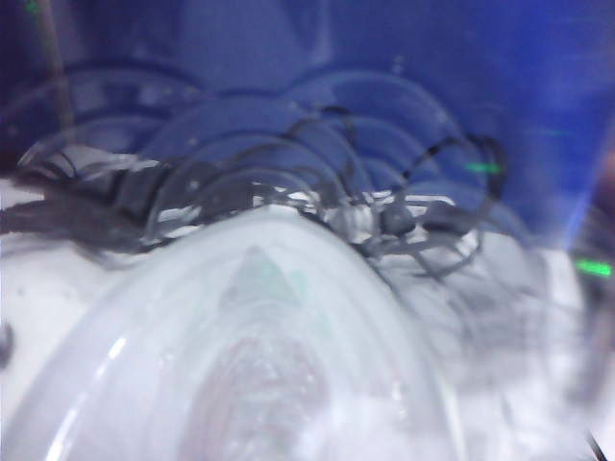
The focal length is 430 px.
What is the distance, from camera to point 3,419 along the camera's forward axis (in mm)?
169

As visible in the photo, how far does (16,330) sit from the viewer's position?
0.669 ft

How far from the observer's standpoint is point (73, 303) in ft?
0.725

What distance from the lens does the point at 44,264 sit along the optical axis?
0.796 ft

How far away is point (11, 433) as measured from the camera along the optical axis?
0.538ft

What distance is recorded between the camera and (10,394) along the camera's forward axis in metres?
0.178

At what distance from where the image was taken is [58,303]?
220 mm

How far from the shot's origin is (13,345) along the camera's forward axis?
197 millimetres

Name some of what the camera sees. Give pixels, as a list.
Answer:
- clear ribbed bottle (260, 318)
